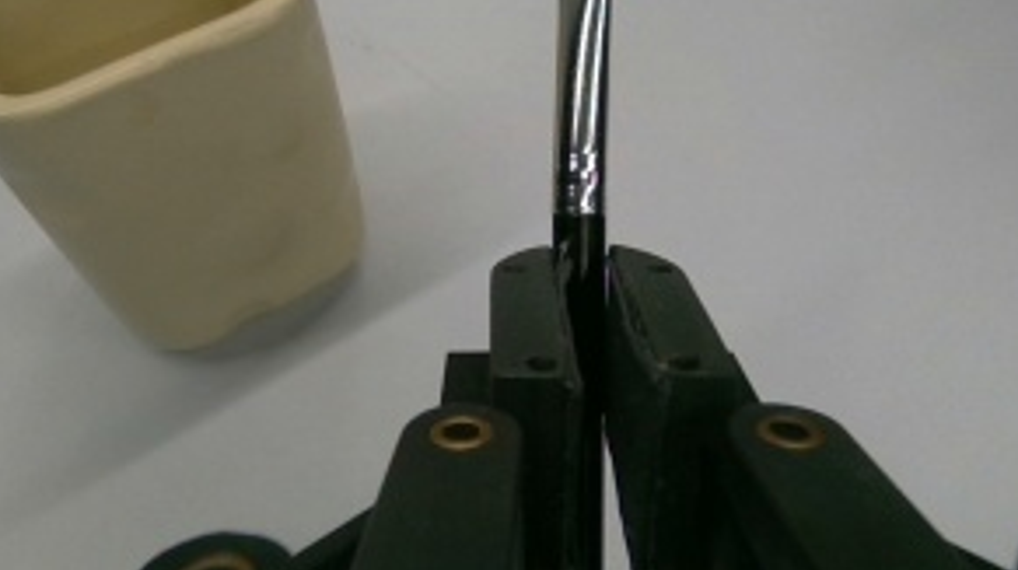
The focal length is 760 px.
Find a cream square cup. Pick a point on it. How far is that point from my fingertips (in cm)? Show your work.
Where the fingertips would meet: at (569, 319), depth ~ 11.4 cm
Cream square cup: at (110, 1), depth ~ 21.8 cm
Forward = object depth - fingertip depth = 21.8 - 11.4 = 10.4 cm
Right of the fingertips ~ -12.4 cm
Down from the fingertips ~ -8.5 cm
Total distance = sqrt(forward**2 + right**2 + down**2) = sqrt(10.4**2 + (-12.4)**2 + (-8.5)**2) = 18.3 cm
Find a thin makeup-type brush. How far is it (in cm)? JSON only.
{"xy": [582, 243], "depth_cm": 9.8}
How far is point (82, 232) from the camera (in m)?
0.182
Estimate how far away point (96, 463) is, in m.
0.221
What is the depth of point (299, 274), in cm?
23.6
